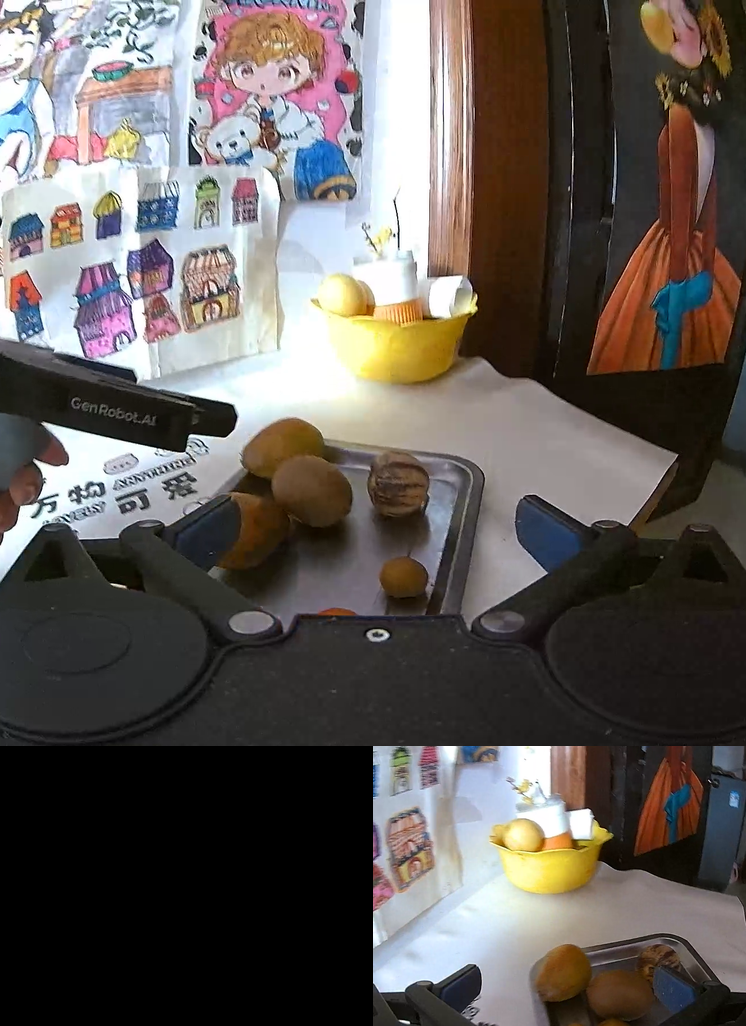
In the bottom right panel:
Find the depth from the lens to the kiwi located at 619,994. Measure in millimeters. 229 mm
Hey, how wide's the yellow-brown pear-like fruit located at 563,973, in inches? 2.4 in
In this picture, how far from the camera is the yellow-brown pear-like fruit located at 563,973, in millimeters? 254 mm
